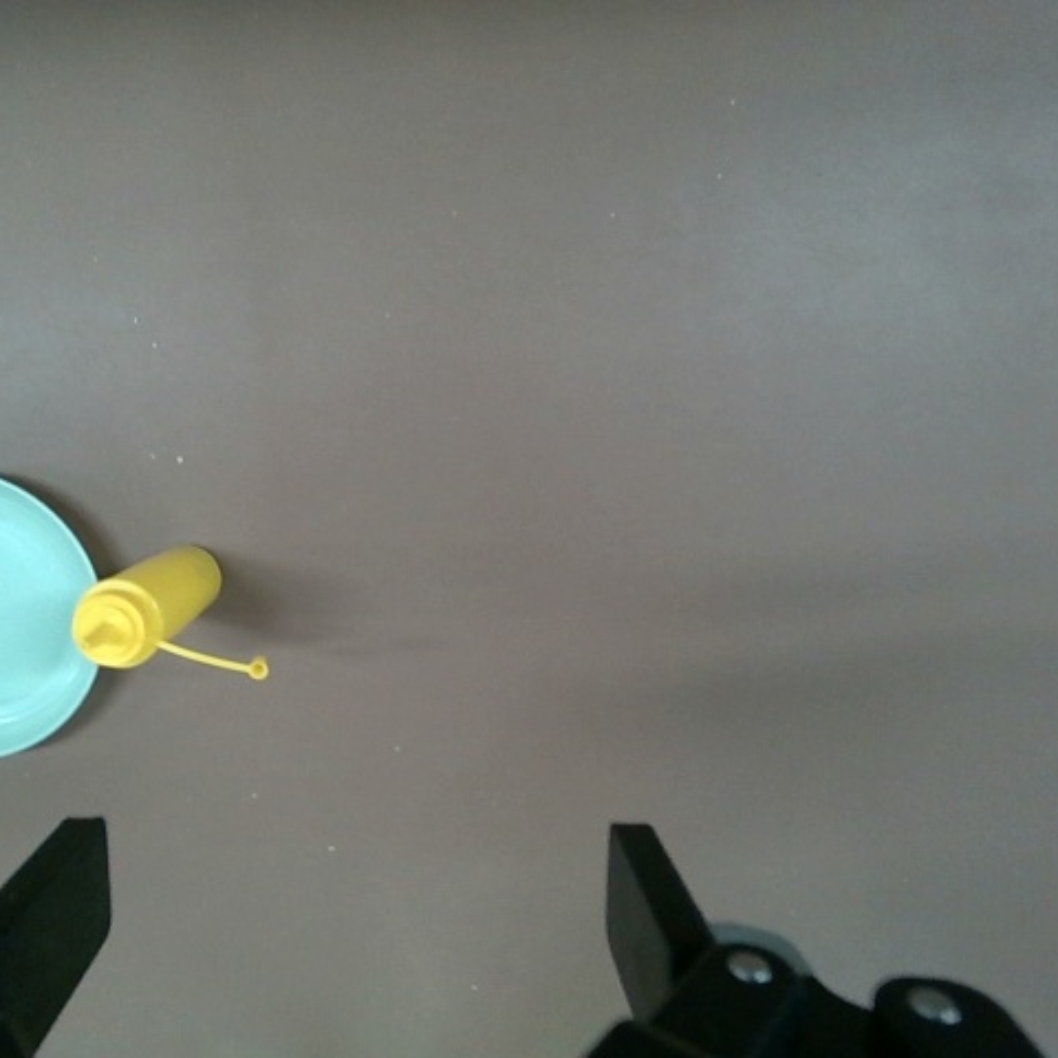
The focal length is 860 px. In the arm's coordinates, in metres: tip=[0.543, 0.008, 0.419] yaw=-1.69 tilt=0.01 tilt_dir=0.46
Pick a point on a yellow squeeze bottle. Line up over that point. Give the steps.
Yellow squeeze bottle: pixel (139, 607)
Where the gripper would land: (403, 555)
Gap right in the picture ≈ -0.133 m
Gap up in the picture ≈ -0.007 m
Picture right, in the arm's axes = (cos(yaw), sin(yaw)) = (cos(-1.69), sin(-1.69)) = (-0.119, -0.993)
Picture up, in the arm's axes = (-sin(yaw), cos(yaw)) = (0.993, -0.119)
Move = gap right × picture right + gap up × picture up = -0.133 × (-0.119, -0.993) + (-0.007) × (0.993, -0.119) = (0.009, 0.133) m
New position = tip + move = (0.543, 0.008) + (0.009, 0.133) = (0.552, 0.141) m
Distance to move = √(0.009² + 0.133²) = 0.133 m
Lined up already (within 0.02 m)? 0.133 ≥ 0.02, so no
